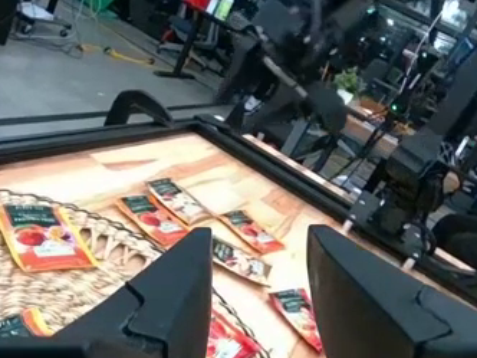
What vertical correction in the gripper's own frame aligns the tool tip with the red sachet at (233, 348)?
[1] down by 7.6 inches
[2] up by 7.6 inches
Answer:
[1] down by 7.6 inches
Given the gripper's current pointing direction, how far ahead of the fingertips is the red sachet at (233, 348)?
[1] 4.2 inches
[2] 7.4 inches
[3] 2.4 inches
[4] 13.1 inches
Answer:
[2] 7.4 inches
